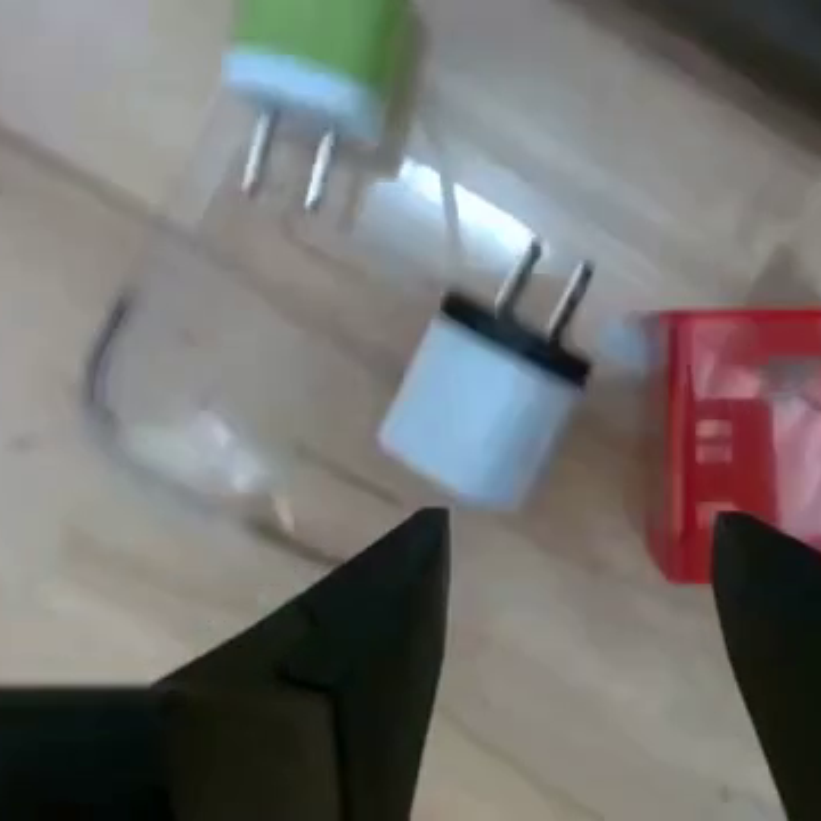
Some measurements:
**Reading the image from right to left, which do you come to first, the red block @ x=774, y=445 or the white plug adapter?**
The red block.

**With a horizontal ruler's zero at the left edge of the photo, which has the larger reading, the red block @ x=774, y=445 or the white plug adapter?**
The red block.

